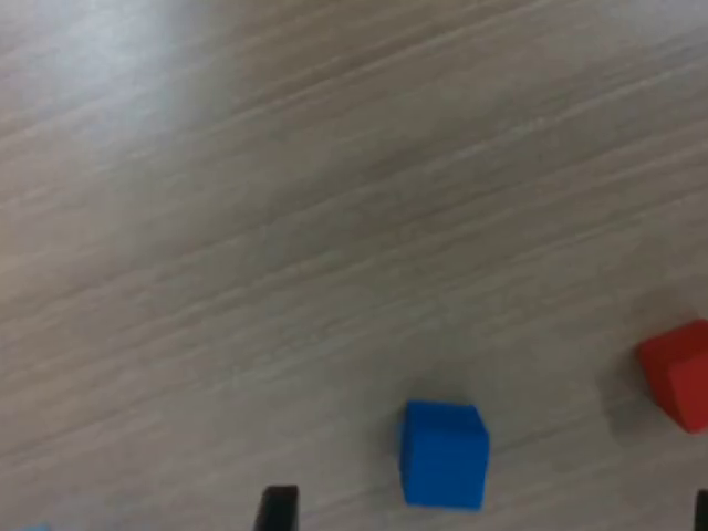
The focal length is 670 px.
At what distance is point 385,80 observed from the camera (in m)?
0.22

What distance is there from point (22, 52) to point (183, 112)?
54 mm

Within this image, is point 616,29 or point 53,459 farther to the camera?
point 53,459

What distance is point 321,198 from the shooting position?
230 mm

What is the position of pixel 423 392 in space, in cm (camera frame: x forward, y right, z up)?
(24.2, 2.5, -4.5)

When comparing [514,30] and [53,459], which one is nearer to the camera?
[514,30]

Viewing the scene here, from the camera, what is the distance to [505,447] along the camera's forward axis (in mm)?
246

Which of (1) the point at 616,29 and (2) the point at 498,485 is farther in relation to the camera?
(2) the point at 498,485

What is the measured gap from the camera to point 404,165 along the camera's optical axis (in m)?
0.23

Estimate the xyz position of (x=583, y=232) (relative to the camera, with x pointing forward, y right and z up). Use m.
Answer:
(0.233, 0.079, 0.012)

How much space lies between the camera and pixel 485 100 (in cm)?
22.5

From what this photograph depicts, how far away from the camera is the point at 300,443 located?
0.24m

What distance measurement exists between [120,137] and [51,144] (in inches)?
0.90

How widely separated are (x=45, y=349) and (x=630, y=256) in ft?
0.67

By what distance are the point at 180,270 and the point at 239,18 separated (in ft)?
0.28

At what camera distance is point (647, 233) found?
0.23m

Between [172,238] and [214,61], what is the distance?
0.199 ft

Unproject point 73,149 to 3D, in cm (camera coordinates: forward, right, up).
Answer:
(22.7, -9.3, 3.9)

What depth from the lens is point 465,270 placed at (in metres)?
0.23

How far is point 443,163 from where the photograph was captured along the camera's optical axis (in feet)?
0.75

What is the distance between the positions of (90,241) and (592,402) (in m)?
0.18
